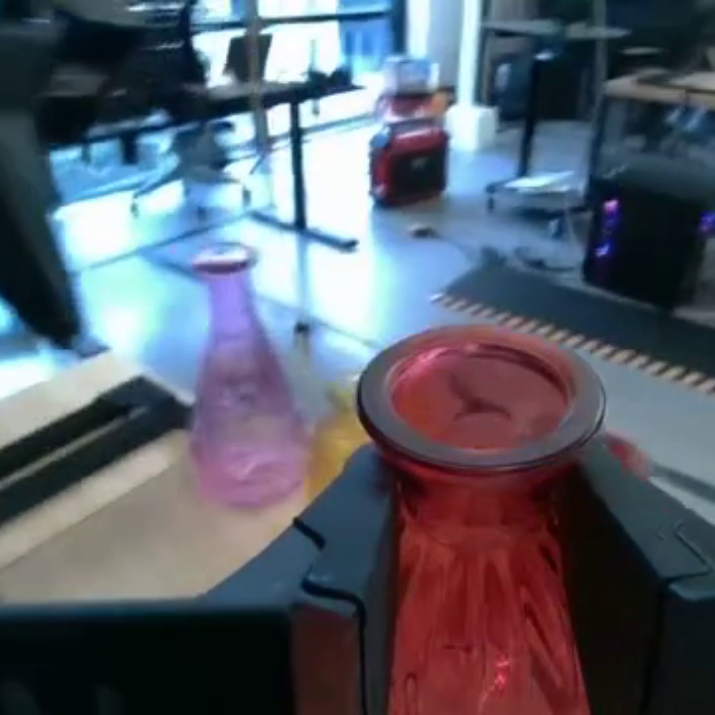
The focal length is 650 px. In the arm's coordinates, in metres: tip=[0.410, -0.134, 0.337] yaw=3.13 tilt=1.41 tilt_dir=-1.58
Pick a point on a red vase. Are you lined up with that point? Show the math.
Red vase: pixel (463, 537)
Going straight down, the gripper lands at: (474, 468)
Offset right in the image ≈ -0.003 m
Offset up in the image ≈ -0.018 m
Image right, in the arm's axes = (cos(yaw), sin(yaw)) = (cos(3.13), sin(3.13)) = (-1.000, 0.012)
Image up, in the arm's axes = (-sin(yaw), cos(yaw)) = (-0.012, -1.000)
Move = offset right × image right + offset up × image up = -0.003 × (-1.000, 0.012) + (-0.018) × (-0.012, -1.000) = (0.003, 0.018) m
Goal = tip + move = (0.410, -0.134) + (0.003, 0.018) = (0.413, -0.116) m
Distance to move = √(0.003² + 0.018²) = 0.018 m
Lined up (within 0.02 m)? 0.018 < 0.02, so yes
